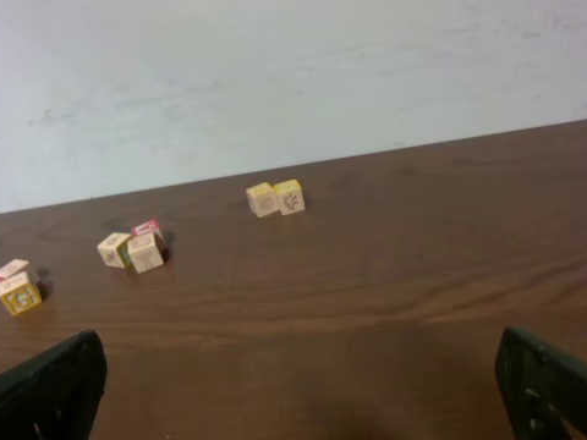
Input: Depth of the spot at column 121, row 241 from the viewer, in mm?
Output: The depth is 450 millimetres.
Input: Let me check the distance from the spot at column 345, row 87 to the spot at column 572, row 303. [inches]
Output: Just about 15.0 inches.
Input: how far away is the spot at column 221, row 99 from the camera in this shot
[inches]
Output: That's 22.4 inches.
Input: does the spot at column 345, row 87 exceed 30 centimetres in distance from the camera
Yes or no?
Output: yes
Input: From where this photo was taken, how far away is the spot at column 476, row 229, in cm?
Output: 39.5 centimetres, roughly.
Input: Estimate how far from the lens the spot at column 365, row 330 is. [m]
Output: 0.314 metres or so.
